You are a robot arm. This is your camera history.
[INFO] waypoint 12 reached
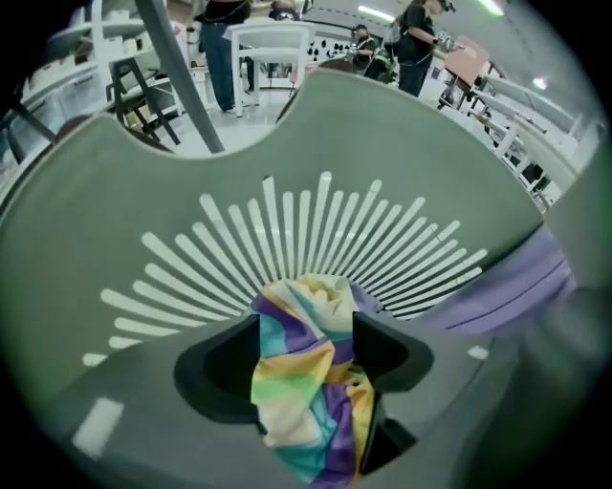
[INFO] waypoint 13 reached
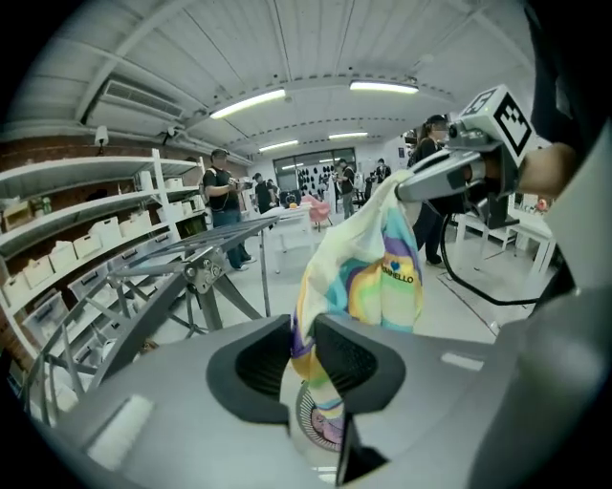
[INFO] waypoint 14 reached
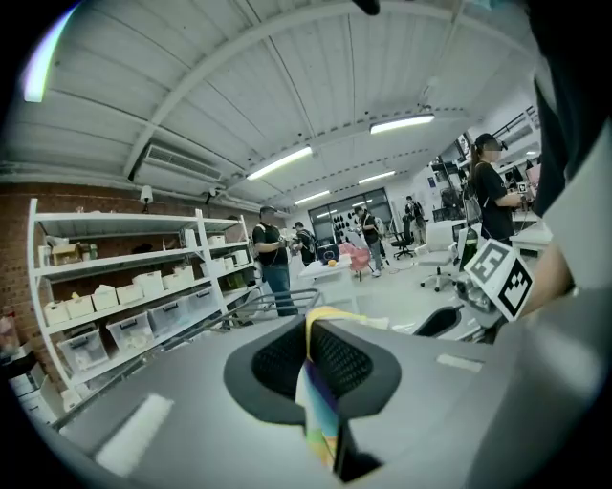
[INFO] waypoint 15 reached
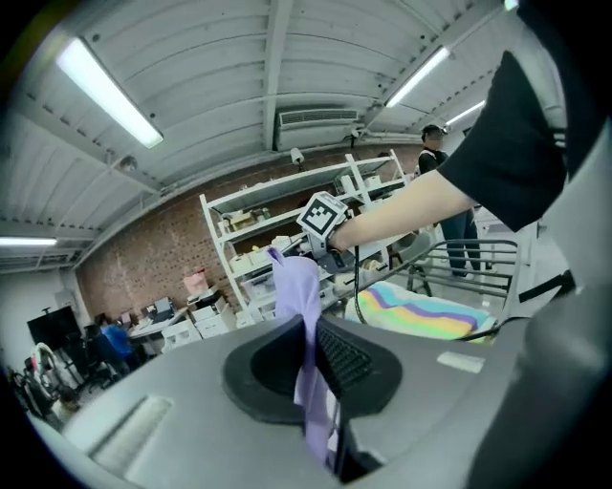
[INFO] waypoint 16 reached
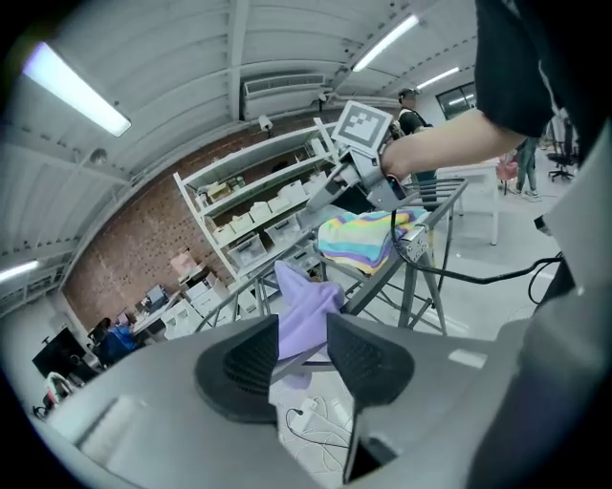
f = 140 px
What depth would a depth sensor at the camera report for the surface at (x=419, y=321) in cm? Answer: 79 centimetres
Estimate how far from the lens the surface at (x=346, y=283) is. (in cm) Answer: 157 centimetres
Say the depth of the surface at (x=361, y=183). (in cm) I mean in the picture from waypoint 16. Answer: 21 centimetres
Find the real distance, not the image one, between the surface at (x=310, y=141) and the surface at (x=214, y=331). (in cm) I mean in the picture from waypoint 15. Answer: 316 centimetres
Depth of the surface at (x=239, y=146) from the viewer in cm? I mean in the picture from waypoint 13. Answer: 362 centimetres
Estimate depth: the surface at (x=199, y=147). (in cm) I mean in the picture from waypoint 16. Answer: 170 centimetres
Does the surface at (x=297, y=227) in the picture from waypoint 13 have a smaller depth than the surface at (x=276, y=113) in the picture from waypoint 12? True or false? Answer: false
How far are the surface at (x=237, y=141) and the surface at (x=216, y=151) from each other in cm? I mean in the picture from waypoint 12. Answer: 62 centimetres
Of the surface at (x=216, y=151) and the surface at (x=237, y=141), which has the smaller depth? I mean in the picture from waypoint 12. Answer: the surface at (x=216, y=151)
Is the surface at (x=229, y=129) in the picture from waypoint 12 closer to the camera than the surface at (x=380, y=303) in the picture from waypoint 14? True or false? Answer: true
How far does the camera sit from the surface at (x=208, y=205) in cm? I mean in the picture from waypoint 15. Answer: 142 centimetres
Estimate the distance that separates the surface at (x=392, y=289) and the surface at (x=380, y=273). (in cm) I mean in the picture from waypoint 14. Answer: 94 centimetres
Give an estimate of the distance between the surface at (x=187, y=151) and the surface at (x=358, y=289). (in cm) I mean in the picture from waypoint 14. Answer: 366 centimetres
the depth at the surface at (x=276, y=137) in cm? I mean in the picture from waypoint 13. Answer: 389 centimetres
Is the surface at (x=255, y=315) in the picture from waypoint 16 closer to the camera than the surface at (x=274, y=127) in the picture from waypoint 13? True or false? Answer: true
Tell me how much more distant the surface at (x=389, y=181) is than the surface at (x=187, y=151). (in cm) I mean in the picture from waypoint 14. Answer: 324 centimetres
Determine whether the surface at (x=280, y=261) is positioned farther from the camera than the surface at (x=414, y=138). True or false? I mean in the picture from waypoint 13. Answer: false
